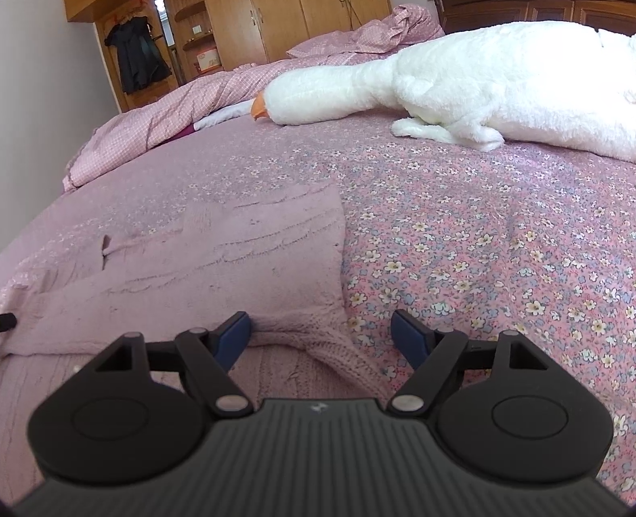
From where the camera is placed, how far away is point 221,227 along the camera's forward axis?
10.94 inches

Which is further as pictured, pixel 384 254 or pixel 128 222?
pixel 128 222

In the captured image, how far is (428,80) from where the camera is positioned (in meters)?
0.321

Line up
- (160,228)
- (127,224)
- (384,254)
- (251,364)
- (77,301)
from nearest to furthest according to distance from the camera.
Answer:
(251,364), (384,254), (77,301), (160,228), (127,224)

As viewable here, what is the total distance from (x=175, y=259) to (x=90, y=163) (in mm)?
928

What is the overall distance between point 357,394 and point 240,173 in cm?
33.8

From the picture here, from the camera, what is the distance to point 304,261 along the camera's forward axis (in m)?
0.197

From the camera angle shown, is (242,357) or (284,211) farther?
(284,211)

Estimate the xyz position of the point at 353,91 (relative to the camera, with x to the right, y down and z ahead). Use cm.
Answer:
(5.9, -28.3, 45.0)

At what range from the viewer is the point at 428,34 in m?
0.849

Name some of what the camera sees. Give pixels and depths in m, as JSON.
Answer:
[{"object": "floral pink bedspread", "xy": [477, 245], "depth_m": 0.182}, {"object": "small pale-pink knitted sweater", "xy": [219, 269], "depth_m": 0.224}, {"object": "large white plush goose", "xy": [458, 84], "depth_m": 0.285}]

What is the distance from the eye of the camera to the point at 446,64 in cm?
29.5

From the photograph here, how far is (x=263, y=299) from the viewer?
183 millimetres

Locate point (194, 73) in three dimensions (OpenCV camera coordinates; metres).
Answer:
(-1.242, -1.824, 2.390)

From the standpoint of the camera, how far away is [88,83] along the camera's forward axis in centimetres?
195.9

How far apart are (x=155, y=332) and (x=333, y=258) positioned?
133 mm

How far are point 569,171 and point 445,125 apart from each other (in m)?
0.171

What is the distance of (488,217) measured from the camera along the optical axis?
0.203 meters
